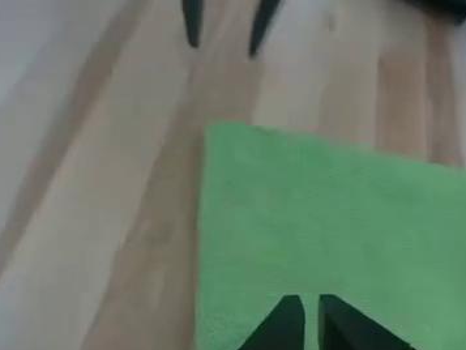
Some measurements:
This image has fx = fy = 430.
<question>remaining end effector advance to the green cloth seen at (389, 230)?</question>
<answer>~6.2 in</answer>
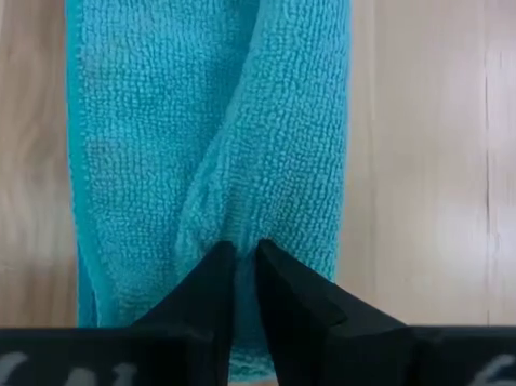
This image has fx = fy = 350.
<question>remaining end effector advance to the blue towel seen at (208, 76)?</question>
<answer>~1.0 in</answer>
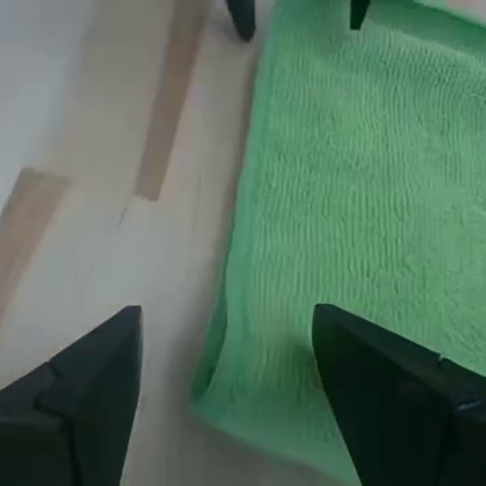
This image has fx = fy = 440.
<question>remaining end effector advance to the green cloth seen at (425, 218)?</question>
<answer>~1.7 in</answer>
